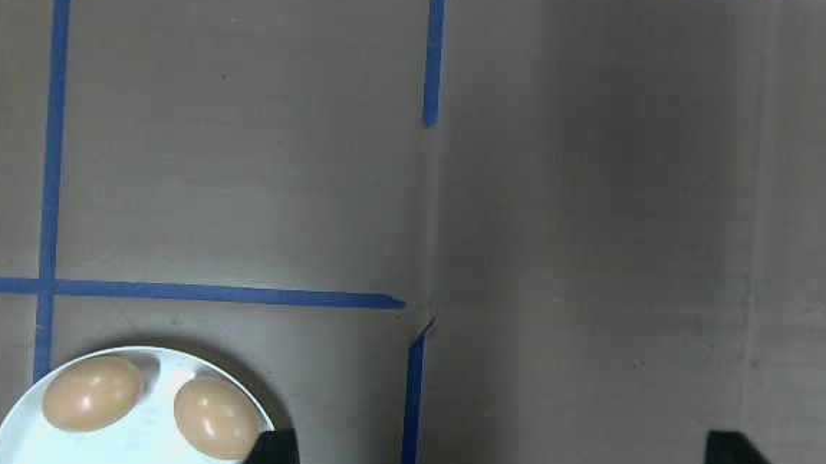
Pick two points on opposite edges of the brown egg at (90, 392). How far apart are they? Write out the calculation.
Actual size ≈ 4.1 cm
Edges: (76, 363), (107, 425)
Apparent size = √((107 − 76)² + (425 − 363)²) = 69 px
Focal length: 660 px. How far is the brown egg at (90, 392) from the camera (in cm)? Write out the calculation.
Depth = focal length × actual size ÷ apparent size = 660 × 4.1 ÷ 69 = 39.2 cm
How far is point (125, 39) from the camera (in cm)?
42.2
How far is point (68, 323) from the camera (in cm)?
42.2
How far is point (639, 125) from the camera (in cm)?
45.6
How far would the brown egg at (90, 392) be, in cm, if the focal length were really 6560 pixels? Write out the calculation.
Depth = focal length × actual size ÷ apparent size = 6560 × 4.1 ÷ 69 = 389.8 cm
